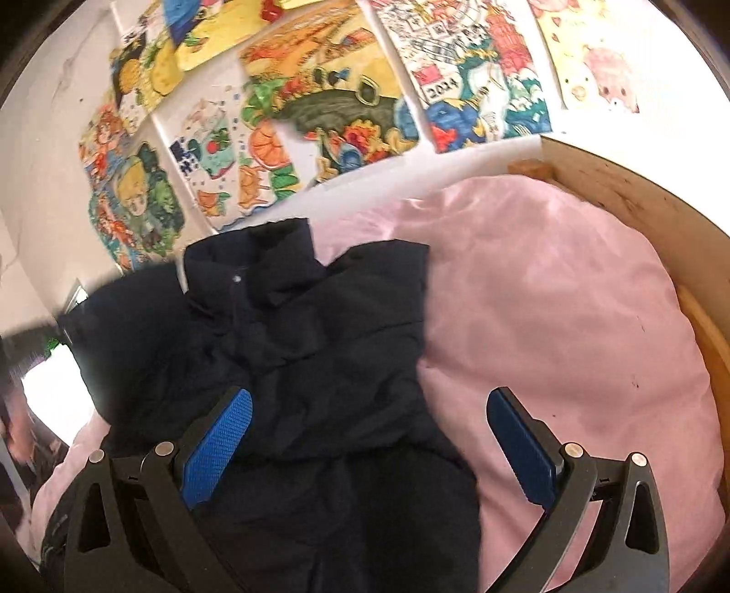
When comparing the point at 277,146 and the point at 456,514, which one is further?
the point at 277,146

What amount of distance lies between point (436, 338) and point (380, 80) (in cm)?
45.4

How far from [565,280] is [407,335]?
145 millimetres

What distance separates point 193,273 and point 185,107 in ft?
1.380

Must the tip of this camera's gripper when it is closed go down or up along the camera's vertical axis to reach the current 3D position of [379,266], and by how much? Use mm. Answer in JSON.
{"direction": "up", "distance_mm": 80}

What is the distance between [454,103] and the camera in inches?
15.67

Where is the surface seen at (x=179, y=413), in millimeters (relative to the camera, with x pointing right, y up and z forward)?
(-228, -129, 272)

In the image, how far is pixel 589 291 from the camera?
0.550 feet

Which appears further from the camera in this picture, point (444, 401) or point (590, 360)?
point (444, 401)

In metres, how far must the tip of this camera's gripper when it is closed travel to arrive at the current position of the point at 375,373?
0.104

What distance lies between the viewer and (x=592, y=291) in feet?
0.543

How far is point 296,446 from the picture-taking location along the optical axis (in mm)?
208

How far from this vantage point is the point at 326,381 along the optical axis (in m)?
0.248

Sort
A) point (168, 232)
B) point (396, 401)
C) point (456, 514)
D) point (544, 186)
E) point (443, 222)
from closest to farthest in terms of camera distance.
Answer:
point (456, 514)
point (396, 401)
point (544, 186)
point (443, 222)
point (168, 232)

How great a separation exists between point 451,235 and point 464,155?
25.5 cm

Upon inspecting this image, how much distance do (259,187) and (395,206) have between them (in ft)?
0.969

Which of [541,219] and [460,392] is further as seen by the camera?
[541,219]

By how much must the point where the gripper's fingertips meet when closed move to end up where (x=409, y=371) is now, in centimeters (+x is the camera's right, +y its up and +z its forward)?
(3.2, -1.5, 9.3)

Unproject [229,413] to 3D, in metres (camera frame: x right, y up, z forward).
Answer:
(-0.050, -0.039, 0.089)

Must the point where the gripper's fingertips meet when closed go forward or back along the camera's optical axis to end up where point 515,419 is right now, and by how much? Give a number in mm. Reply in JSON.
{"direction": "back", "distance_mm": 48}

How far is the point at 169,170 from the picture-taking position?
1.675 feet

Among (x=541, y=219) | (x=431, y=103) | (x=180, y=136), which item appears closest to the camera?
(x=541, y=219)

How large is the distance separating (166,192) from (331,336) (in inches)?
25.14

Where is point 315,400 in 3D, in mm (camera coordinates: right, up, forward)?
(-46, -82, 237)

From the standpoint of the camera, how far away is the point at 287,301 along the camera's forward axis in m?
0.359

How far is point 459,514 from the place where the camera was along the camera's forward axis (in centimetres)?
13.1

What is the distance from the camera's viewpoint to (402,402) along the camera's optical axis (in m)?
0.203
